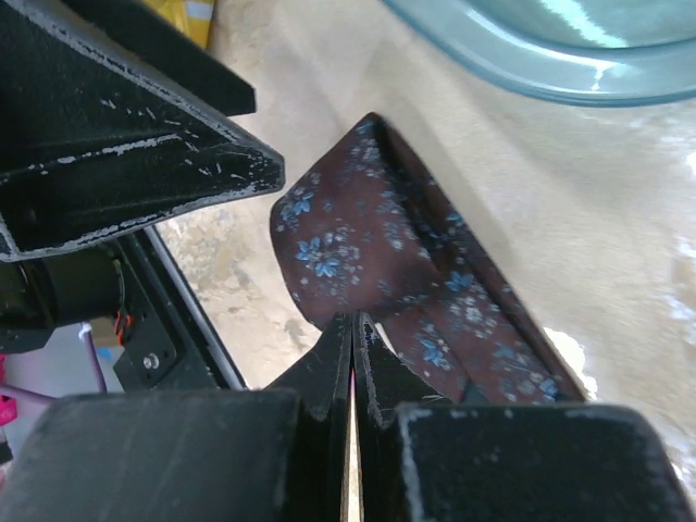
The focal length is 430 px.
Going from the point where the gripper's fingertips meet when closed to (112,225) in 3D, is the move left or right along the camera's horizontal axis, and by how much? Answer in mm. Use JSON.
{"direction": "left", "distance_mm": 71}

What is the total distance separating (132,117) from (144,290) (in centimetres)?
27.3

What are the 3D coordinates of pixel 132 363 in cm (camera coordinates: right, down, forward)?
(-20.5, 8.8, 38.8)

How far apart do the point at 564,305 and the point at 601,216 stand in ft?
0.14

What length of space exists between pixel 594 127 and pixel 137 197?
0.17 m

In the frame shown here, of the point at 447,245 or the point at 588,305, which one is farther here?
the point at 447,245

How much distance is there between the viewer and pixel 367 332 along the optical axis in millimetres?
123

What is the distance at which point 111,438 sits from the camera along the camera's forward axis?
32 millimetres

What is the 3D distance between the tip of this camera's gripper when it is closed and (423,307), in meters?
0.08

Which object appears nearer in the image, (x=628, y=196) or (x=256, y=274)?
(x=628, y=196)

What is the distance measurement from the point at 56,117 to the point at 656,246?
0.684 ft

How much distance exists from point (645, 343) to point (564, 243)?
5.2cm

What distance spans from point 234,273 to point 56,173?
195mm

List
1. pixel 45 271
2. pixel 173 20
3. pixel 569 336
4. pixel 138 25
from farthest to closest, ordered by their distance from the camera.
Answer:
pixel 45 271
pixel 173 20
pixel 569 336
pixel 138 25

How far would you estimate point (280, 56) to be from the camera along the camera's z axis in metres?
0.26

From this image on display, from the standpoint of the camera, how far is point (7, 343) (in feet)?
0.96

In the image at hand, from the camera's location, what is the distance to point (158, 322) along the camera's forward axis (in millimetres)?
351

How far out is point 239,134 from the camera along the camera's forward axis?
0.434 feet

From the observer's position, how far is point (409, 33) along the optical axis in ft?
0.69

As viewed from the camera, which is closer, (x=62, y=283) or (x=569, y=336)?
(x=569, y=336)

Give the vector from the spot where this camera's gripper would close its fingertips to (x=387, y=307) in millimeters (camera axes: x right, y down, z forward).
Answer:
(15, -1, 37)

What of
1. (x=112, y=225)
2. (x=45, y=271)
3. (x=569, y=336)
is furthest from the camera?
(x=45, y=271)

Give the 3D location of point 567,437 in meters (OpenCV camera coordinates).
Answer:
(0.016, 0.013, 0.032)

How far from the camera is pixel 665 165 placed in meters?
0.16

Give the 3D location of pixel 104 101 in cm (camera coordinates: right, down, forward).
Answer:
(-6.7, -4.4, 11.3)

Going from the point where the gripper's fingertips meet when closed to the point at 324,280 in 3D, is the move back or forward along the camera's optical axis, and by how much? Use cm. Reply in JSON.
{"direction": "forward", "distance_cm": 4.0}

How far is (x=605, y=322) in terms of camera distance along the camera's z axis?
18.3 centimetres
